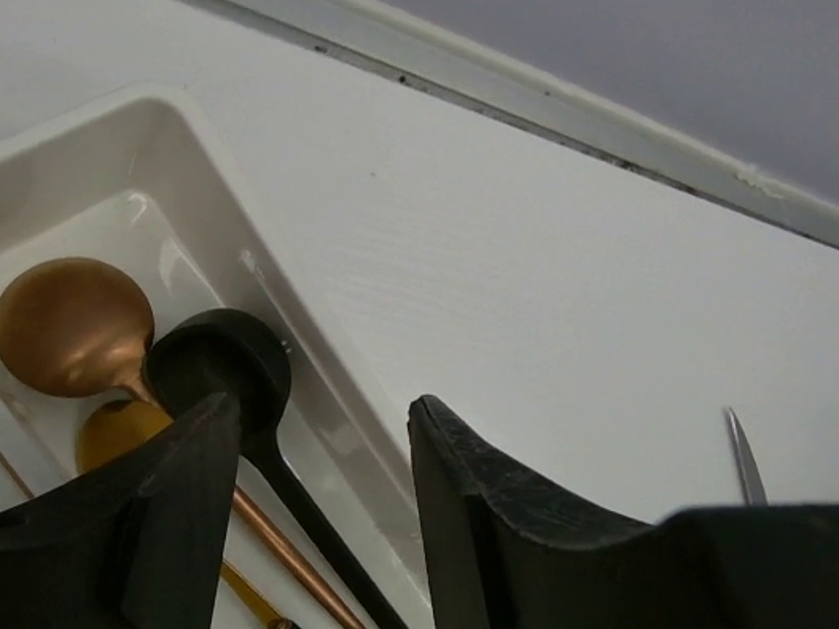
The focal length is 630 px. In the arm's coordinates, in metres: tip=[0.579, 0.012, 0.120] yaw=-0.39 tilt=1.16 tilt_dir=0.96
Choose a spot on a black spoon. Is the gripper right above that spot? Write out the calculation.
Black spoon: at (222, 351)
Spot straight below the gripper: (221, 429)
Error right in the image ≈ -0.009 m
Error up in the image ≈ 0.024 m
Image right, in the arm's axes = (cos(yaw), sin(yaw)) = (cos(-0.39), sin(-0.39)) = (0.925, -0.380)
Image up, in the arm's axes = (-sin(yaw), cos(yaw)) = (0.380, 0.925)
Move = error right × image right + error up × image up = -0.009 × (0.925, -0.380) + 0.024 × (0.380, 0.925) = (0.001, 0.026) m
Target = tip + move = (0.579, 0.012) + (0.001, 0.026) = (0.580, 0.038) m
Length of the move = √(0.001² + 0.026²) = 0.026 m
Lined up (within 0.02 m)? 0.026 ≥ 0.02, so no
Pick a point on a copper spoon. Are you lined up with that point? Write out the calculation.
Copper spoon: at (74, 322)
Spot straight below the gripper: (221, 429)
Error right in the image ≈ -0.054 m
Error up in the image ≈ 0.031 m
Image right, in the arm's axes = (cos(yaw), sin(yaw)) = (cos(-0.39), sin(-0.39)) = (0.925, -0.380)
Image up, in the arm's axes = (-sin(yaw), cos(yaw)) = (0.380, 0.925)
Move = error right × image right + error up × image up = -0.054 × (0.925, -0.380) + 0.031 × (0.380, 0.925) = (-0.038, 0.049) m
Target = tip + move = (0.579, 0.012) + (-0.038, 0.049) = (0.541, 0.061) m
Length of the move = √((-0.038)² + 0.049²) = 0.062 m
Lined up (within 0.02 m)? 0.062 ≥ 0.02, so no
